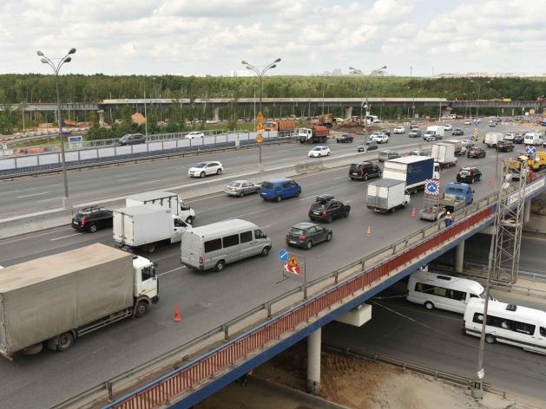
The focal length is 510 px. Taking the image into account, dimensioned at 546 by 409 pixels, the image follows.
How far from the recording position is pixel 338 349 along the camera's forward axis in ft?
87.3

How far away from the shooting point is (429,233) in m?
29.8

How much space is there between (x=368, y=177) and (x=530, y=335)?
25850 millimetres

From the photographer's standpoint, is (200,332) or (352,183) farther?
(352,183)

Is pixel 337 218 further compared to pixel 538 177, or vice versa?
pixel 538 177

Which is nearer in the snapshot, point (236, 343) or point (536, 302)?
point (236, 343)

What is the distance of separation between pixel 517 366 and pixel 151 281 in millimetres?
18098

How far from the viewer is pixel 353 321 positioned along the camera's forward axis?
2198 centimetres

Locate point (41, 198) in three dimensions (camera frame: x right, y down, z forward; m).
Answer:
(-19.11, -0.53, 41.76)

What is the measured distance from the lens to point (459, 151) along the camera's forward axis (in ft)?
225

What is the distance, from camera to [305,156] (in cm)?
6981

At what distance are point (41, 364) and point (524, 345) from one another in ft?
74.8

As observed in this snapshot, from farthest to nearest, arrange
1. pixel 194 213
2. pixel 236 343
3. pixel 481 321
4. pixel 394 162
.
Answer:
pixel 394 162
pixel 194 213
pixel 481 321
pixel 236 343

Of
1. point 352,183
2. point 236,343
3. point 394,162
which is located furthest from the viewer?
point 352,183

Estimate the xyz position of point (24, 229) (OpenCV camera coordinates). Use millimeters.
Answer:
(-14967, 1493, 30546)

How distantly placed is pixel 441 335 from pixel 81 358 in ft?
64.9

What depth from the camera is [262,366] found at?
24.2 m

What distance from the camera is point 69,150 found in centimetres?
6160

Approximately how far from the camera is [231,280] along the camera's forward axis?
2244cm

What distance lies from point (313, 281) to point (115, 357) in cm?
819

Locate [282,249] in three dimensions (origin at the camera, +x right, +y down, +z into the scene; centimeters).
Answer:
(50, 238, 2746)

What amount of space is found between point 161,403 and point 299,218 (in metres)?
22.2

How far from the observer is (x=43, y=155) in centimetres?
5434
